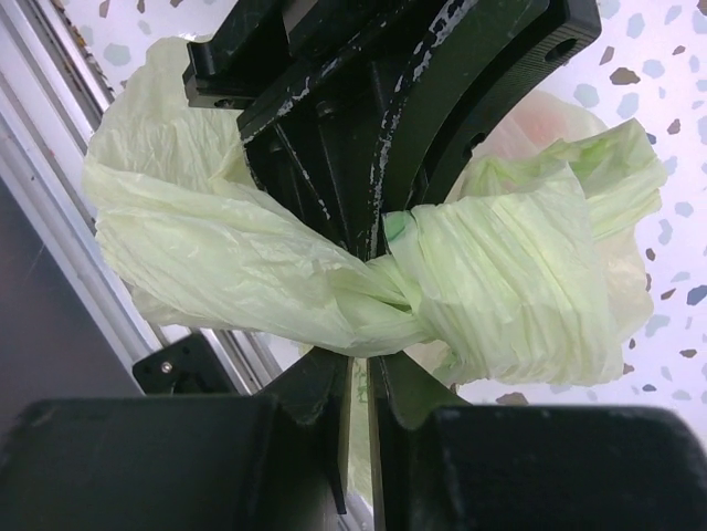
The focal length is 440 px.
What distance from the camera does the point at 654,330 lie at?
0.344 m

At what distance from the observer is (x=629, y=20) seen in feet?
0.977

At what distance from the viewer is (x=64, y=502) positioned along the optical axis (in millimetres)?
29

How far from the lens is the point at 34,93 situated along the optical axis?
0.329 metres

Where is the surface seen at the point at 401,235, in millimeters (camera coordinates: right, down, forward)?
(10, -10, 116)

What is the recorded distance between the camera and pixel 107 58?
0.323m

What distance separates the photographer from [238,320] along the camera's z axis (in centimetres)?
10.8

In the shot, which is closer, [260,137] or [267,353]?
[260,137]

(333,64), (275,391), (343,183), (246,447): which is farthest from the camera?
(343,183)

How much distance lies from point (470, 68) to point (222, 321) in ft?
0.280

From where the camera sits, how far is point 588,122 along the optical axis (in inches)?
12.30

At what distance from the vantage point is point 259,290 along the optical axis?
108 mm

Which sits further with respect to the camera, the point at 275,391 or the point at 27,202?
the point at 27,202

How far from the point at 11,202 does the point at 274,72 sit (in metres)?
0.335

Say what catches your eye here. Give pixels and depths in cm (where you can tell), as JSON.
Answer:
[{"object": "knot", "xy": [486, 277], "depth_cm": 11.1}, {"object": "film", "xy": [552, 116]}]

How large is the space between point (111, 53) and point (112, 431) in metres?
0.379

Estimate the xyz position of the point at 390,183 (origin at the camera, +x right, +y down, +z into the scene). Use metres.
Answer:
(0.008, -0.024, 0.117)

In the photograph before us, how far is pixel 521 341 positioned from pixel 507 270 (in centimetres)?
2.0
